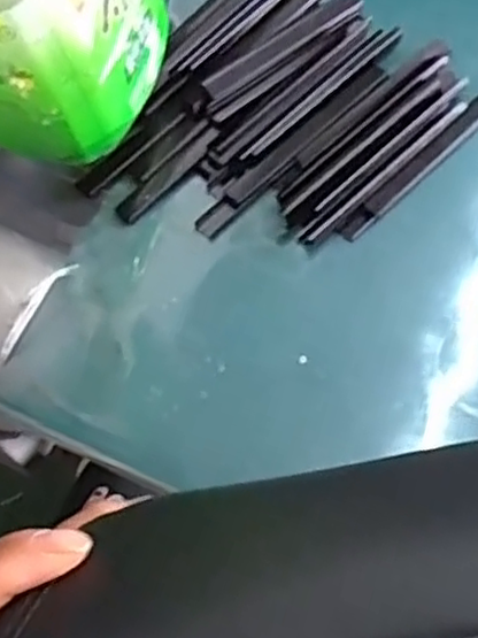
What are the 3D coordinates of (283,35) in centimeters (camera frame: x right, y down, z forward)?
(2.4, -15.4, 41.9)

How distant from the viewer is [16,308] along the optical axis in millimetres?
350

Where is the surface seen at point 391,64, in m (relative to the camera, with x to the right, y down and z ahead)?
(0.080, -0.134, 0.410)

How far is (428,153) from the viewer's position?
1.264ft

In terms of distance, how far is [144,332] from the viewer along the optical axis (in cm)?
35.4

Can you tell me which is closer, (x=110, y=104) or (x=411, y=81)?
(x=110, y=104)

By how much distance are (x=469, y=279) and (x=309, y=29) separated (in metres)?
0.165

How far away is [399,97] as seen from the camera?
39.5cm

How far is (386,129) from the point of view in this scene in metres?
0.385

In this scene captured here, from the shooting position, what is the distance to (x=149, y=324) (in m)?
0.354

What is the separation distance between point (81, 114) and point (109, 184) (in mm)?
73

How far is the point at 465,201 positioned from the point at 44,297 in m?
0.208

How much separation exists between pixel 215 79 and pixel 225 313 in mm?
129

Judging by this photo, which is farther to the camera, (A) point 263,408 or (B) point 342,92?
(B) point 342,92

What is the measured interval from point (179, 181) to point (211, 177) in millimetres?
17

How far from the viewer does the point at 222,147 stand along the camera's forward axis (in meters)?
0.380

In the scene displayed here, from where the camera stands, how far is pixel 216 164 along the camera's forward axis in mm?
380

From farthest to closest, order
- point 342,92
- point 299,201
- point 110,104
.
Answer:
point 342,92, point 299,201, point 110,104

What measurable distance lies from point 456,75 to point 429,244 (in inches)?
3.81

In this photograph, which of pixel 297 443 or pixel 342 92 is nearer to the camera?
pixel 297 443

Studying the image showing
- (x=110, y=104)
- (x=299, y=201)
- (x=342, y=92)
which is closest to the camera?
(x=110, y=104)

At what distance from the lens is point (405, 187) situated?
0.378 m

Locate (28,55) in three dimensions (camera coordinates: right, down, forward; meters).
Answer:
(-0.078, -0.097, 0.281)
